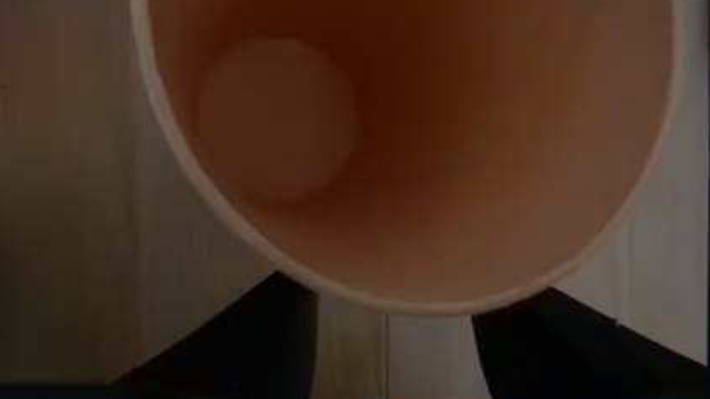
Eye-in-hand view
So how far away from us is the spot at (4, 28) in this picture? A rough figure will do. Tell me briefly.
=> The depth is 0.18 metres.
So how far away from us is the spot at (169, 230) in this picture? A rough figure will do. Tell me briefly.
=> The depth is 0.19 metres.
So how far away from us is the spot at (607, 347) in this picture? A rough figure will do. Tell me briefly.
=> The depth is 0.07 metres.
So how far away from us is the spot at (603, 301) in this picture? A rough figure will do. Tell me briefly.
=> The depth is 0.30 metres.
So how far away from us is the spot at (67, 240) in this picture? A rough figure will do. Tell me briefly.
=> The depth is 0.18 metres.
